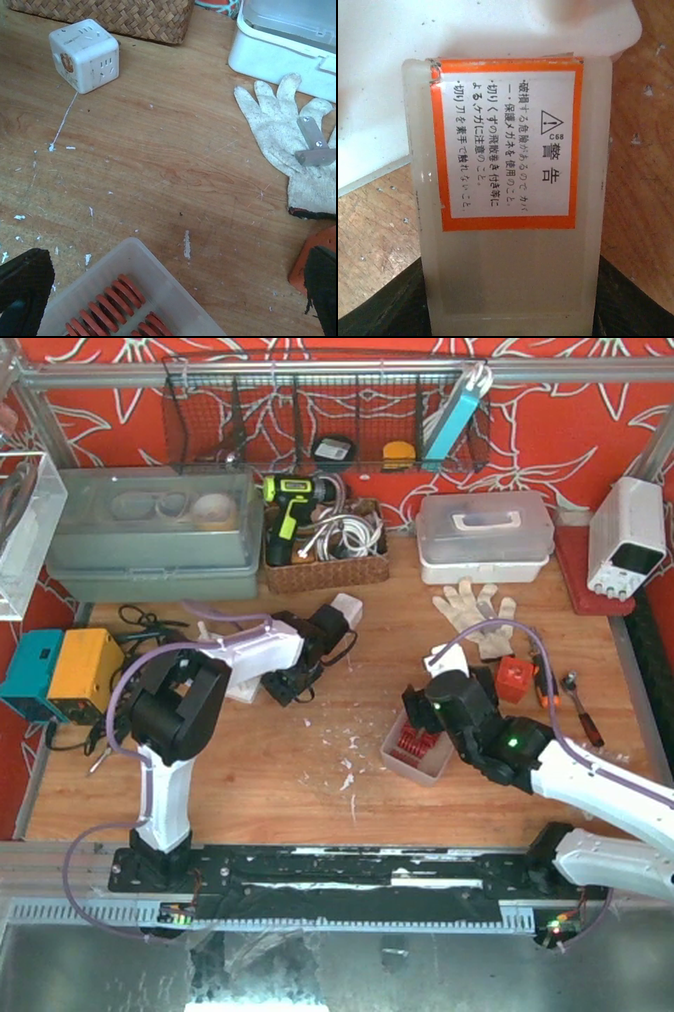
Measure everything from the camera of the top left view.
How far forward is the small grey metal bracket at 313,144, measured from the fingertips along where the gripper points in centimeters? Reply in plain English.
Depth-wise, along the approach, the small grey metal bracket at 313,144 lies in front of the fingers by 24.8 cm.
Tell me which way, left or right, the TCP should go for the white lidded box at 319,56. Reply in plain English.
Aligning the TCP with the white lidded box at 319,56 requires a shift to the right.
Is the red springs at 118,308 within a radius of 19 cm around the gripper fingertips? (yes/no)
yes
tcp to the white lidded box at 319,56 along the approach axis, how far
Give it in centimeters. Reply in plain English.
The remaining forward travel before the fingers are even with the white lidded box at 319,56 is 30.1 cm.
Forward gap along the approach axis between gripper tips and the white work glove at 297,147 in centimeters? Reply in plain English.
The along-axis distance from the fingertips to the white work glove at 297,147 works out to 24.6 cm.
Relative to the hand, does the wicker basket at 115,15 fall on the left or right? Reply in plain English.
Horizontally, the wicker basket at 115,15 is offset from the gripper to the left.
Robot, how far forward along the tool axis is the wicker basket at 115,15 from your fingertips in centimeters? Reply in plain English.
The axial distance from the jaws to the wicker basket at 115,15 is 34.3 cm.
